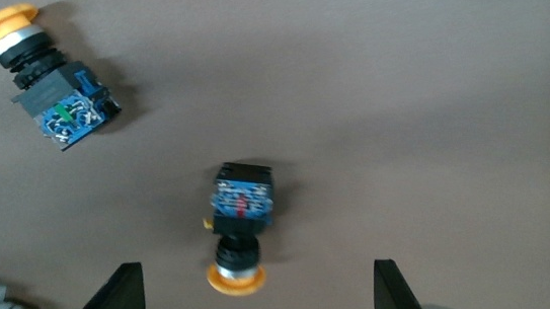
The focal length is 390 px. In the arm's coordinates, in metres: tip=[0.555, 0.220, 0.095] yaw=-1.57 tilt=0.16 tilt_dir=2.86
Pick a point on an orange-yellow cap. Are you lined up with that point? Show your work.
Orange-yellow cap: at (13, 17)
Spot straight below the gripper: (271, 190)
Offset right in the image ≈ -0.138 m
Offset up in the image ≈ 0.103 m
Image right, in the arm's axes = (cos(yaw), sin(yaw)) = (cos(-1.57), sin(-1.57)) = (0.001, -1.000)
Image up, in the arm's axes = (-sin(yaw), cos(yaw)) = (1.000, 0.001)
Move = offset right × image right + offset up × image up = -0.138 × (0.001, -1.000) + 0.103 × (1.000, 0.001) = (0.103, 0.138) m
Goal = tip + move = (0.555, 0.220) + (0.103, 0.138) = (0.658, 0.358) m
Length of the move = √(0.103² + 0.138²) = 0.172 m
Lined up (within 0.02 m)? 0.172 ≥ 0.02, so no
